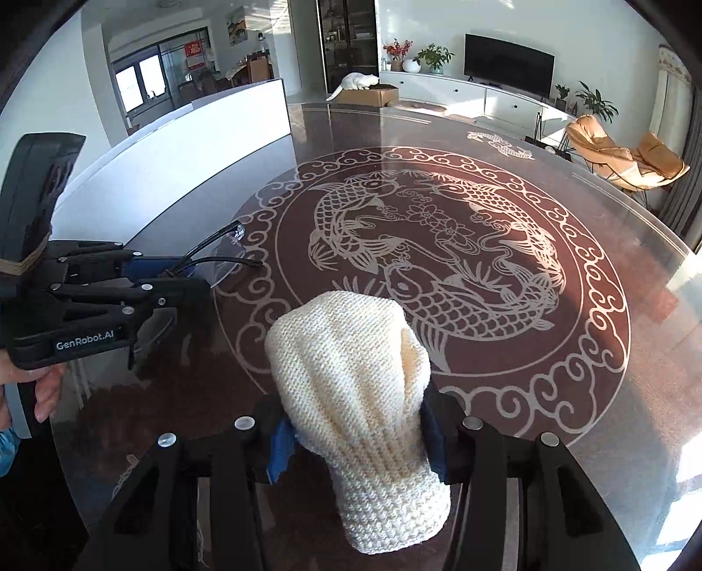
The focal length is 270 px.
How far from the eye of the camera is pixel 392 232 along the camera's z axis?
0.639 feet

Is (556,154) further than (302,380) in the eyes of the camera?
Yes

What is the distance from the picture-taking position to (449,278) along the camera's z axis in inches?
6.49

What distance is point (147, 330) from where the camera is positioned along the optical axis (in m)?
0.155

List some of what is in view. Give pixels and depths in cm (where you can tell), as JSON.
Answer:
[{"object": "cream knitted glove", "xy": [351, 374], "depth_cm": 8.0}, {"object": "dark round glass table", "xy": [571, 352]}, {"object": "glasses", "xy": [228, 246]}, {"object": "white box wall", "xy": [176, 149], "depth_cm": 23.1}]

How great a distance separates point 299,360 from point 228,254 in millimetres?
151

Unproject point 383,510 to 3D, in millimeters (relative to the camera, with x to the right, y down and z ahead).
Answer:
(9, 70, 71)

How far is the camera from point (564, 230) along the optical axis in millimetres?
194

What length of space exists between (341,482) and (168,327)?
0.156 meters

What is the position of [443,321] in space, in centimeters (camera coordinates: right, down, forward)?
(4.9, 1.1, 14.7)

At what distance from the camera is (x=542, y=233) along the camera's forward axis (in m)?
0.191

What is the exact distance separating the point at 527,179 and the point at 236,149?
384 millimetres

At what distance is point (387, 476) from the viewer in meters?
0.074

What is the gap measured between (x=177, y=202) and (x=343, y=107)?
0.407 metres

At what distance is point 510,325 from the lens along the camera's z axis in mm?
141

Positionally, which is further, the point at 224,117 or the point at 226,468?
the point at 224,117

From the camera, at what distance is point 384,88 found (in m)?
2.154
